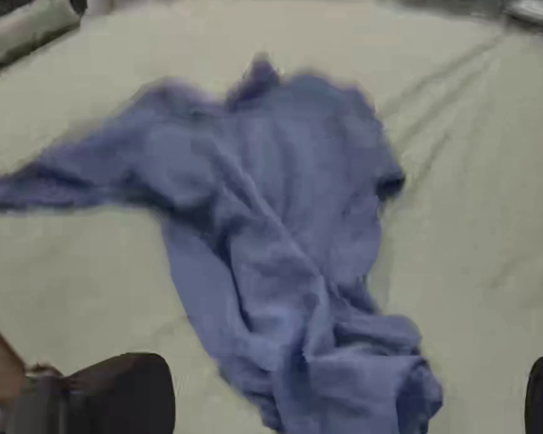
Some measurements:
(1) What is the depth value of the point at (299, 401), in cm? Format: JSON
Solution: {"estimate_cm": 21.0}
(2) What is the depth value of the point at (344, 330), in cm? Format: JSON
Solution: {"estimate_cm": 24.1}
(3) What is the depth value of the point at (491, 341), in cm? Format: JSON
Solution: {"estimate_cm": 23.2}
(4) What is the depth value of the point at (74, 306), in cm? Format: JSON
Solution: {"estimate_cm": 31.2}
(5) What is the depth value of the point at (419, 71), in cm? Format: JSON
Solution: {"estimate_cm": 55.7}
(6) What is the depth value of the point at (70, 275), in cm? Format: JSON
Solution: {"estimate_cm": 33.9}
